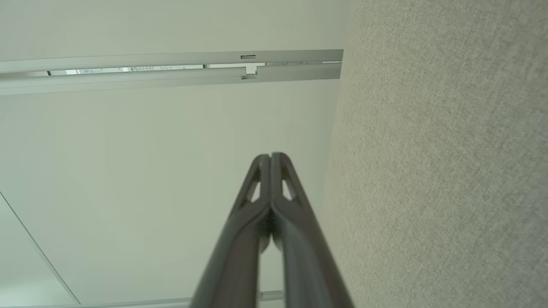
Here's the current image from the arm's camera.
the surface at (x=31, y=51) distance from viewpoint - 579 millimetres
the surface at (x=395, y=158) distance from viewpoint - 249 millimetres
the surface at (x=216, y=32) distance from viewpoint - 594 millimetres
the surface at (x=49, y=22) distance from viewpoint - 550 millimetres
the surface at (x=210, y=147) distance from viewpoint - 758 millimetres
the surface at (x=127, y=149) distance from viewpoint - 743 millimetres
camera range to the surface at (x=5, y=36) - 556 millimetres
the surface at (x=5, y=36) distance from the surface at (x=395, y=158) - 752 millimetres
